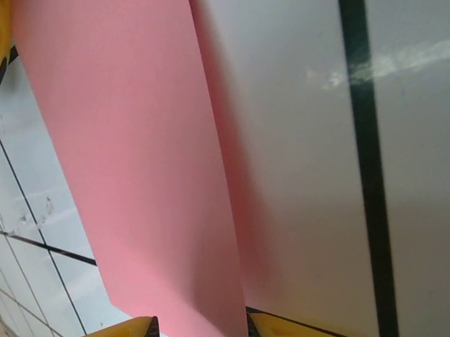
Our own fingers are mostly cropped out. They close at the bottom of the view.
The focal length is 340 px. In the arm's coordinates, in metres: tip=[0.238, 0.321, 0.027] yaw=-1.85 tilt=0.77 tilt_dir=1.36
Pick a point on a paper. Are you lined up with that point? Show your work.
Paper: pixel (113, 65)
Where the gripper would land if it went straight down: (228, 307)
Offset right in the picture ~ -0.045 m
Offset up in the picture ~ 0.065 m
Picture right, in the arm's axes = (cos(yaw), sin(yaw)) = (cos(-1.85), sin(-1.85)) = (-0.276, -0.961)
Picture up, in the arm's axes = (-sin(yaw), cos(yaw)) = (0.961, -0.276)
Move = offset right * picture right + offset up * picture up = -0.045 * (-0.276, -0.961) + 0.065 * (0.961, -0.276) = (0.075, 0.025) m
New position = tip + move = (0.238, 0.321) + (0.075, 0.025) = (0.313, 0.346) m
Distance to move = sqrt(0.075**2 + 0.025**2) = 0.079 m
Lined up (within 0.02 m)? 0.079 >= 0.02, so no
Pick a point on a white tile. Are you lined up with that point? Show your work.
White tile: pixel (418, 37)
Where the gripper would land if it went straight down: (228, 307)
Offset right in the picture ~ 0.031 m
Offset up in the picture ~ 0.073 m
Picture right, in the arm's axes = (cos(yaw), sin(yaw)) = (cos(-1.85), sin(-1.85)) = (-0.276, -0.961)
Picture up, in the arm's axes = (-sin(yaw), cos(yaw)) = (0.961, -0.276)
Move = offset right * picture right + offset up * picture up = 0.031 * (-0.276, -0.961) + 0.073 * (0.961, -0.276) = (0.062, -0.050) m
New position = tip + move = (0.238, 0.321) + (0.062, -0.050) = (0.300, 0.271) m
Distance to move = sqrt(0.062**2 + (-0.050)**2) = 0.080 m
Lined up (within 0.02 m)? 0.080 >= 0.02, so no
